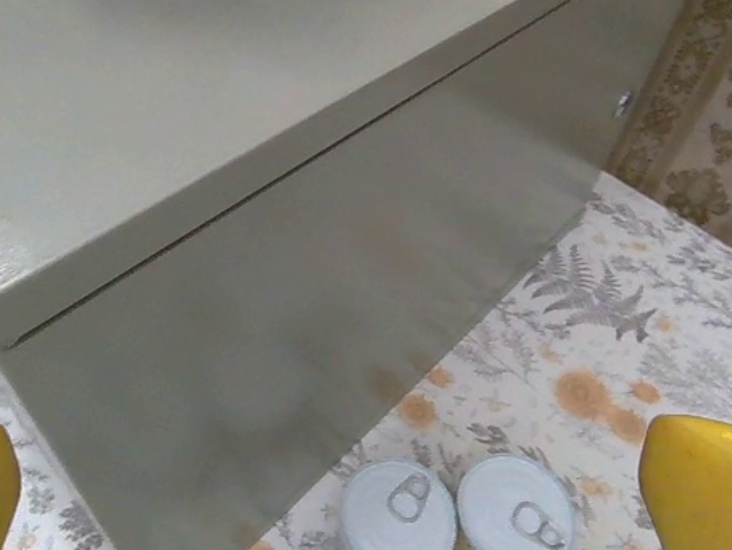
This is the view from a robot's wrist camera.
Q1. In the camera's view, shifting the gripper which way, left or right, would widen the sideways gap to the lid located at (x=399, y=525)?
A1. left

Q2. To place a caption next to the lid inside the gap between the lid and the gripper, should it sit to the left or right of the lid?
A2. left

